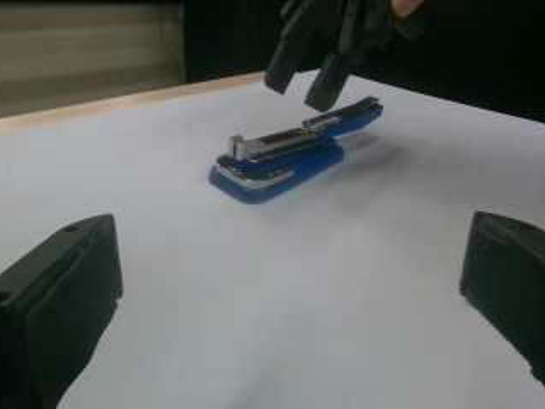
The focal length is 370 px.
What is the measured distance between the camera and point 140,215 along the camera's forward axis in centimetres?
25.2

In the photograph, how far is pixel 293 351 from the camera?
6.94 inches

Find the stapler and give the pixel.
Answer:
(293, 154)

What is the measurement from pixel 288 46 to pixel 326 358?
0.818 ft

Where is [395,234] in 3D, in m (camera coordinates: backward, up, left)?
(-0.267, -0.021, -0.087)

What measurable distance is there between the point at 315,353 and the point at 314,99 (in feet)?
0.589

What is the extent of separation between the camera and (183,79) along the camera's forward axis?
5.903 ft

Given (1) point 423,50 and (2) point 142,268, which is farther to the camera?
(1) point 423,50

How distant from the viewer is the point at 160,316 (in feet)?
0.606

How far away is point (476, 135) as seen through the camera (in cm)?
46.5

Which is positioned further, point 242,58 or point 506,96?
point 242,58

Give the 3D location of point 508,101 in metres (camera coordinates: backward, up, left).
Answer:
(-0.806, 0.219, -0.499)

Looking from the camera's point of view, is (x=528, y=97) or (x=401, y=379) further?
(x=528, y=97)

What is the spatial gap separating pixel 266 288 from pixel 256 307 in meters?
0.015

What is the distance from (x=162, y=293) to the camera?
0.647ft

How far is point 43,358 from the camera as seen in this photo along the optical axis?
0.061 m

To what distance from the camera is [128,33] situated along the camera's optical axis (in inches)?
60.11

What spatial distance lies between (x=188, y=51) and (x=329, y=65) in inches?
57.40
